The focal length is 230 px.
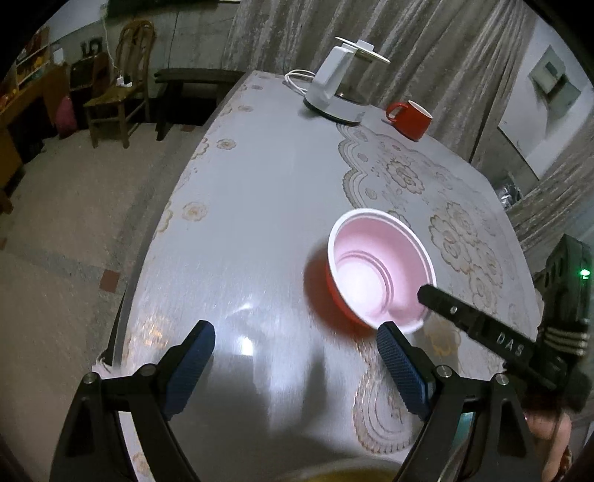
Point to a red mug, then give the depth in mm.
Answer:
[410,118], 434 mm

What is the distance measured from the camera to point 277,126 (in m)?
0.317

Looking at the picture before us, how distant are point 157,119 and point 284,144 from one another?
64.16 inches

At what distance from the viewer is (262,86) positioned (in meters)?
0.389

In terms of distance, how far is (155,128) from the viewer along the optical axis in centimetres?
132.2

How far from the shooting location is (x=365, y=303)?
0.706ft

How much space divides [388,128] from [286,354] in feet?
1.812

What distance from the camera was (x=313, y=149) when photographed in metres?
0.312

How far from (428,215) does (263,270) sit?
294mm

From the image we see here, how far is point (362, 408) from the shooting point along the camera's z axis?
0.166 meters

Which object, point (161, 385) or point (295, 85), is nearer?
point (161, 385)

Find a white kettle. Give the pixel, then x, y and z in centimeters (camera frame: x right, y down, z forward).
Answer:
(338, 88), at (8.2, -32.5, 34.0)

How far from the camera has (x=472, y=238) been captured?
0.360 metres

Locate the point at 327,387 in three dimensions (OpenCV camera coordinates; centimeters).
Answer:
(2.8, 10.8, 16.9)

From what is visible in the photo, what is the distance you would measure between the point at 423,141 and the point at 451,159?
0.439 feet

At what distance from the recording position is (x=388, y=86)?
3.915 feet

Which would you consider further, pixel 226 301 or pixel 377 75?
pixel 377 75

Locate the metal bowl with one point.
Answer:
[334, 474]

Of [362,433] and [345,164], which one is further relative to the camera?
[345,164]

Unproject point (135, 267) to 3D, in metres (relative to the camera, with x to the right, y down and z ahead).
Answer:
(-0.142, 0.008, 0.167)
